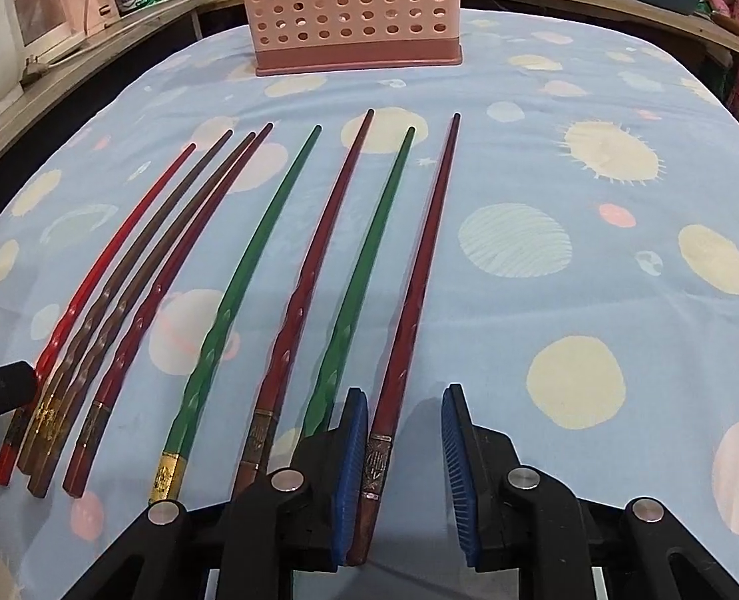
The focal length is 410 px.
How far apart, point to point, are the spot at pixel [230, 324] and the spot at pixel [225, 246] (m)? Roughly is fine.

0.05

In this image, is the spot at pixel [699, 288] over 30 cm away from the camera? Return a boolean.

false

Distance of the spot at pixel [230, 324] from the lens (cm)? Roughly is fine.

16

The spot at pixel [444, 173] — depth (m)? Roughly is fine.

0.20

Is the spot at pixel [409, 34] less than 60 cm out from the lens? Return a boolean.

true

